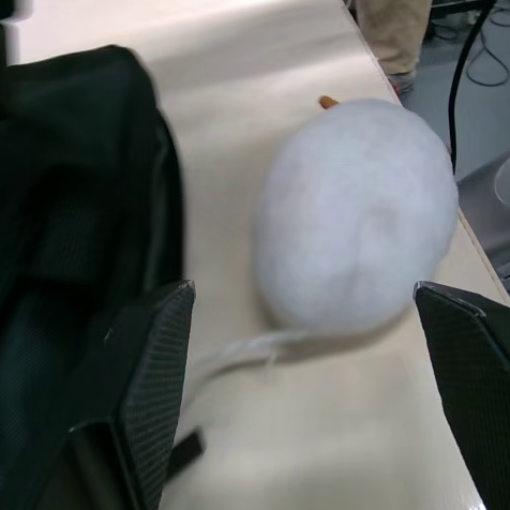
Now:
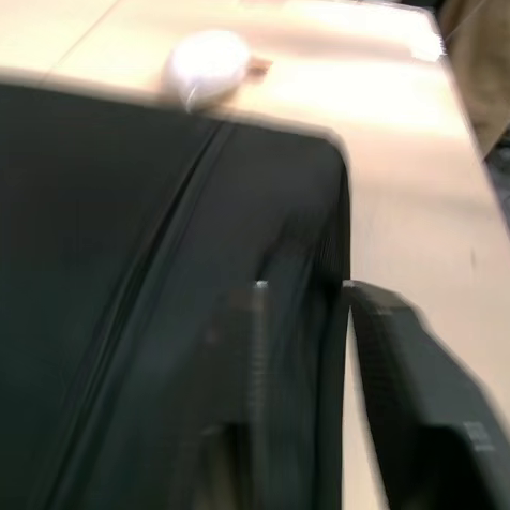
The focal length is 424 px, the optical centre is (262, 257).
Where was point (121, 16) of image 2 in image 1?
out of view
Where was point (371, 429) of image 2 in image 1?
on the gripper
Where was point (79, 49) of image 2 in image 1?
out of view
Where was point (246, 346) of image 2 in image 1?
on the gripper
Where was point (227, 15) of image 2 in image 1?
out of view
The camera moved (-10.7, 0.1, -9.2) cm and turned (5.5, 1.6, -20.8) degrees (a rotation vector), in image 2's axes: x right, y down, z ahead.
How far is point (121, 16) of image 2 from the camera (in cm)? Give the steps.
Match in image 1: out of view, so can't triangulate
Depth by eye ≈ 47.4 cm
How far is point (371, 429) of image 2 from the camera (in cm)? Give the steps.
Match in image 1: it moves with the camera, so can't triangulate
Depth by eye ≈ 7.5 cm
